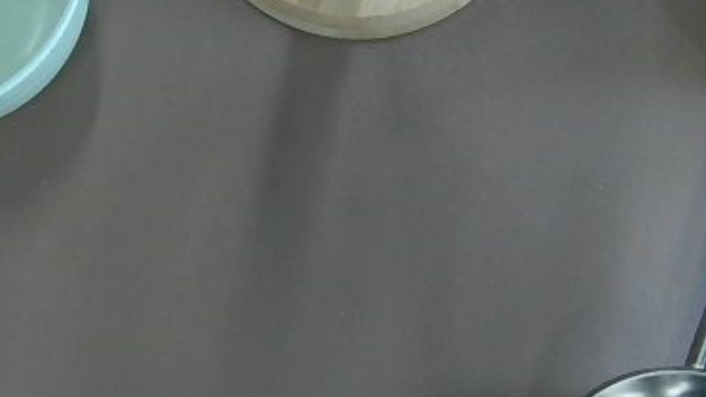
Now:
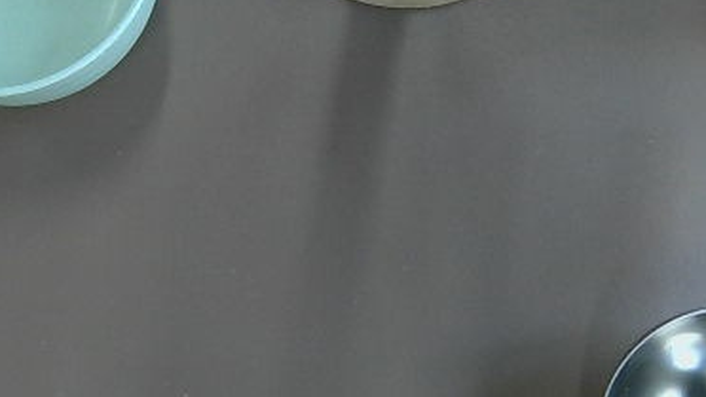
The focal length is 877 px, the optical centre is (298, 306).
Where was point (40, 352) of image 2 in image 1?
out of view
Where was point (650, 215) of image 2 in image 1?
[597, 265]
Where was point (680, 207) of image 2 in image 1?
[628, 257]
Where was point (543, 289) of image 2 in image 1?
[485, 339]
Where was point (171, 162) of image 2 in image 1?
[99, 194]
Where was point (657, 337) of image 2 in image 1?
out of view
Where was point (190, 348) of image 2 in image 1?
[114, 393]
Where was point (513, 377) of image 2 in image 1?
out of view
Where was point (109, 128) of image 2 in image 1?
[33, 156]
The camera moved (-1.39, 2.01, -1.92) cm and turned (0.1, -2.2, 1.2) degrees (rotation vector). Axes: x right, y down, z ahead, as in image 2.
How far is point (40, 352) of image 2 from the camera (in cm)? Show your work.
Same point in image 1: out of view, so can't triangulate
Depth: about 39.1 cm
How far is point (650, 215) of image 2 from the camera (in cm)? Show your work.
Same point in image 1: (597, 265)
Lens distortion: small
Without the rotation = (597, 265) rotated by (-0.1, 2.2, -1.2) degrees = (634, 259)
Shift in y = 259 - 215 = 44 px
Pixels from centre = 259 - 306 = -47 px
Depth = (focal length * move down - pixels from centre * move ahead) / shift = (877 * 2.01 - (-47) * (-1.92)) / 44 = (1762.77 - 90.24) / 44 = 1672.53 / 44 = 38.0 cm
